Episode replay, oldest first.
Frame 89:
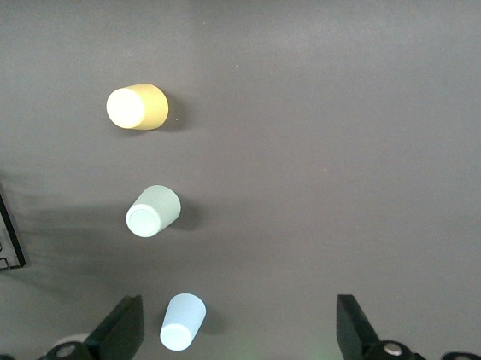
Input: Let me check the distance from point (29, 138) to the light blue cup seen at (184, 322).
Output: From point (29, 138) to the light blue cup seen at (184, 322) it is 42.4cm.
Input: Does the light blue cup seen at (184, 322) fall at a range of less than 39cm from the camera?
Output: no
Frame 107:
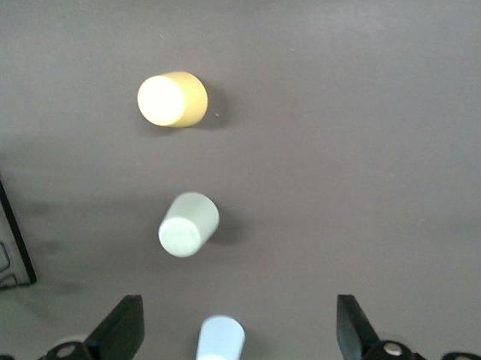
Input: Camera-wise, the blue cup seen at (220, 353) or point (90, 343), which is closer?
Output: In this photo, of the blue cup seen at (220, 353) and point (90, 343), the one closer to the camera is point (90, 343).
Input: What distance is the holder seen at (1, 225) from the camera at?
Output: The holder seen at (1, 225) sits 54.8cm from the camera.
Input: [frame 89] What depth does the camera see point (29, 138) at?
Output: Looking through the camera, point (29, 138) is about 59.6cm away.
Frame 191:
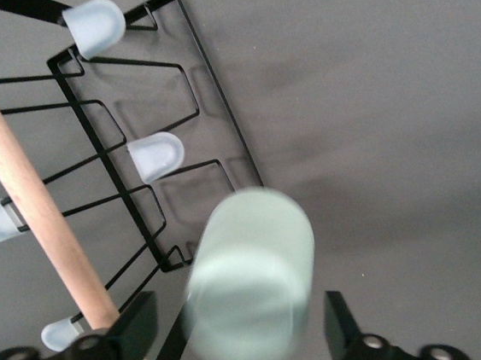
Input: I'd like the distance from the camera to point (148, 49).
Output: The distance from the camera to point (148, 49) is 29.4cm.
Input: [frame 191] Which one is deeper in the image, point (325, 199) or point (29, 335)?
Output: For point (29, 335) versus point (325, 199), the deeper object is point (29, 335).
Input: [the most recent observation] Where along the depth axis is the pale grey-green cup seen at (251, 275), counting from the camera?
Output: Along the camera's viewing axis, the pale grey-green cup seen at (251, 275) is 14.9cm out.
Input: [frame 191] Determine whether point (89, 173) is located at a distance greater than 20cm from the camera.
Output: yes
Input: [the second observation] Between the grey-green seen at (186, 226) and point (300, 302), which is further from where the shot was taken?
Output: Ranking point (300, 302) and the grey-green seen at (186, 226) by depth, the farther comes out as point (300, 302).
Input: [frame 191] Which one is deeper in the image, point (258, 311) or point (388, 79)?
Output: As for point (388, 79) and point (258, 311), the farther away is point (388, 79).
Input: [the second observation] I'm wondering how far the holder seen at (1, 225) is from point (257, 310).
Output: Point (257, 310) and the holder seen at (1, 225) are 44.2cm apart.
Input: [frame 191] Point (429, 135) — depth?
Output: Point (429, 135) has a depth from the camera of 28.4cm.
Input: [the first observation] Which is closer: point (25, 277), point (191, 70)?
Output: Of point (25, 277) and point (191, 70), the one in front from the camera's view is point (191, 70).
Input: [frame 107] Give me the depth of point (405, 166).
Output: Point (405, 166) has a depth from the camera of 46.5cm.
